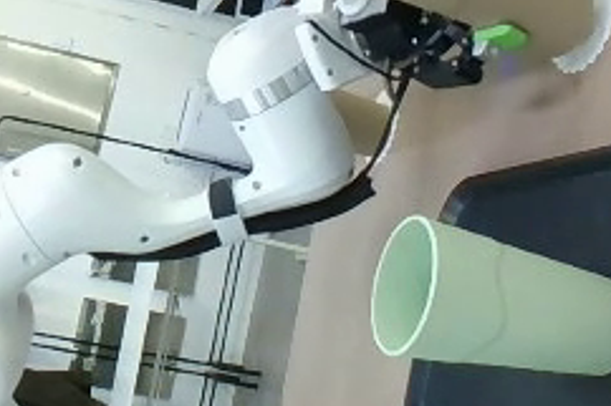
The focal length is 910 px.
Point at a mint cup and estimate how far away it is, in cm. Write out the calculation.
Pixel: (460, 298)
Endpoints: (498, 363), (510, 248)
Size in pixels = √((510 − 498)² + (363 − 248)²) = 116 px
Actual size ≈ 7.0 cm
Depth = focal length × actual size ÷ size in pixels = 910 × 7.0 ÷ 116 = 54.9 cm
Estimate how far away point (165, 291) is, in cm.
425.8
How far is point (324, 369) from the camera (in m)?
1.10
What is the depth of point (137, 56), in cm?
451.0
